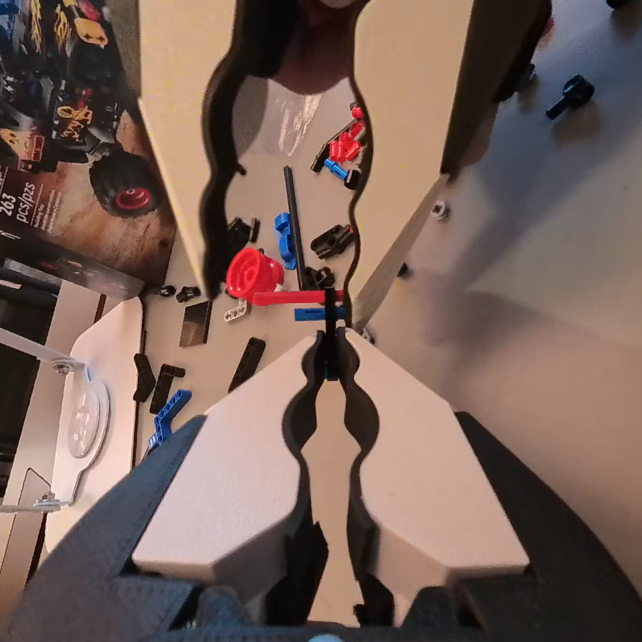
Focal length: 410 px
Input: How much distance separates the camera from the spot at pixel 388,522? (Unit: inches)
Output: 2.6in
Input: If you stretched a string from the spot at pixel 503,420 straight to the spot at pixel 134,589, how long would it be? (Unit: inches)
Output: 5.1in
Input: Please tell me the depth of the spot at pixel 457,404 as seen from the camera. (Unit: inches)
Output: 6.3in
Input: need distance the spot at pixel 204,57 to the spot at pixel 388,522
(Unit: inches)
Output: 4.6in
